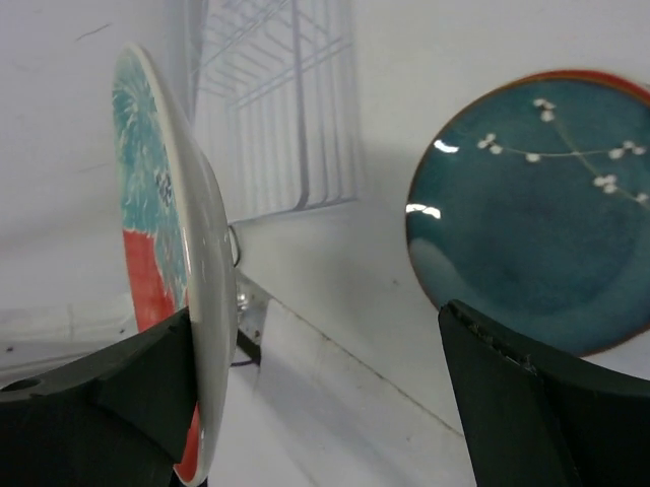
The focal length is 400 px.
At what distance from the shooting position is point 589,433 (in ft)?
0.209

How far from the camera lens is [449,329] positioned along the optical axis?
13.6 centimetres

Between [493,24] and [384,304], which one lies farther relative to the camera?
[384,304]

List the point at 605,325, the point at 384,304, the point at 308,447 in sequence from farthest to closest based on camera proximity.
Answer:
the point at 308,447, the point at 384,304, the point at 605,325

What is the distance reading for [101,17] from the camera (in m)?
0.703

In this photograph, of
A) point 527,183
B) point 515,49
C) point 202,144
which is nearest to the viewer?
point 527,183

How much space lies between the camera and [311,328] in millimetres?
555

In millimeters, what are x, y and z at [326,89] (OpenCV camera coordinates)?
(-4, -203, 516)

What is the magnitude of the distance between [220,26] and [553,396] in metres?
0.792

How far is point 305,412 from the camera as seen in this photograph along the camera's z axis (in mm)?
570

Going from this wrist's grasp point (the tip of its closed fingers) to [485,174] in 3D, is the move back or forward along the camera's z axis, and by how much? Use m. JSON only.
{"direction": "forward", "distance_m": 0.184}

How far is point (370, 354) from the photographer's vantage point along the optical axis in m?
0.482

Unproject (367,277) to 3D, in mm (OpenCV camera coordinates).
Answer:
(45, 38, 479)

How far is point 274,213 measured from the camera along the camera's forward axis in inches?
23.92

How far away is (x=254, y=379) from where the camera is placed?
0.663 meters

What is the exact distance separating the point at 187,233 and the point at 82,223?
2.654 feet

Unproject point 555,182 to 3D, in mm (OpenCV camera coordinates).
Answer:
(173, -49, 304)

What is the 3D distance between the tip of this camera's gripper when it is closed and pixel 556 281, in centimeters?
24.2

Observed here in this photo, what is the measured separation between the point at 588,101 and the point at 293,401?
1.687 ft

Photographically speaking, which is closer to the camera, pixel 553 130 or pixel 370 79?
pixel 553 130

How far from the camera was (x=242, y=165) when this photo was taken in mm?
667

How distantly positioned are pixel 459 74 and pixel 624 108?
163 mm

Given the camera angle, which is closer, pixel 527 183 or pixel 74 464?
pixel 74 464

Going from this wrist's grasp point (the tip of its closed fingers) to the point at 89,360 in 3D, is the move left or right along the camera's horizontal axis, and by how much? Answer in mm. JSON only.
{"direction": "left", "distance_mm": 53}

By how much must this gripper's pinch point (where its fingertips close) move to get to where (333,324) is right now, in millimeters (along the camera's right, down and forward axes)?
(7, 79, 375)

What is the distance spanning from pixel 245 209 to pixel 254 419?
35.3 cm

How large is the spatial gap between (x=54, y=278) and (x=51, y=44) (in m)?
0.434
